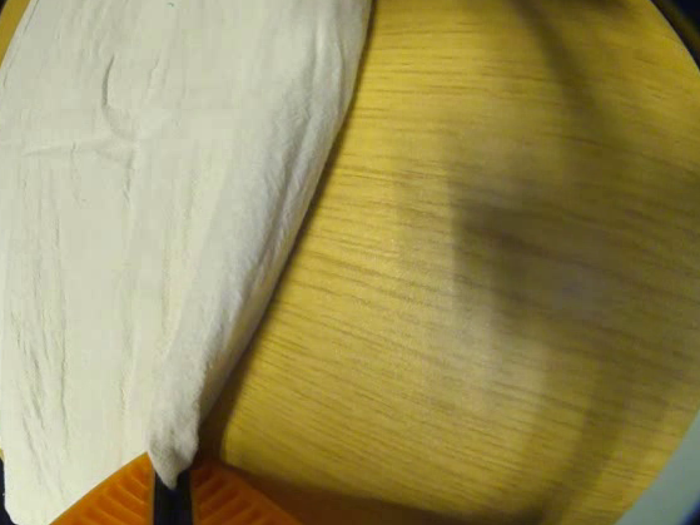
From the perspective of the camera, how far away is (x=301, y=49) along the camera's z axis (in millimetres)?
93

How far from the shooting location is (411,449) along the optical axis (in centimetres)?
8.6

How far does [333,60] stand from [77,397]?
179mm

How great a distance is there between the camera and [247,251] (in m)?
0.10

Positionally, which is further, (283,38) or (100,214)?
(100,214)

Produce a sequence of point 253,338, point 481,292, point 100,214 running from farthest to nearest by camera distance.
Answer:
point 100,214, point 253,338, point 481,292

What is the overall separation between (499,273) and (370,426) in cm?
4.9

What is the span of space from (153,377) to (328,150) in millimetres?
99

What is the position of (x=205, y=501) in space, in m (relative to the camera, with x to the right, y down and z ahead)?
(-0.032, 0.073, 0.085)

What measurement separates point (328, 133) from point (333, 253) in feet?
0.11

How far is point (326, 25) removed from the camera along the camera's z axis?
0.09 meters

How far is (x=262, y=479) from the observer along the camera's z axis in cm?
10.3

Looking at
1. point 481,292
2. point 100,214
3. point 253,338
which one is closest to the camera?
point 481,292

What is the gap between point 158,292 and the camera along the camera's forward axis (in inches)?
4.63

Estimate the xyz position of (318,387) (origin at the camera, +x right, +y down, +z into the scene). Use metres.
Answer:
(-0.006, 0.035, 0.097)

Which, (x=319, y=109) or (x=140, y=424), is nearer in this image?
(x=319, y=109)

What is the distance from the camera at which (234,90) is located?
0.11 m

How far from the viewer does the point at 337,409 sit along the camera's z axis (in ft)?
0.31

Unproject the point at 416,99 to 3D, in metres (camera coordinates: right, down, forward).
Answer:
(0.019, -0.042, 0.087)

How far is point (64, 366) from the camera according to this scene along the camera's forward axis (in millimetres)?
142

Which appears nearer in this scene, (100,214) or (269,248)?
(269,248)

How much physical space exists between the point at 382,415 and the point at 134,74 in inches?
6.38

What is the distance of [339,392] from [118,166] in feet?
0.40
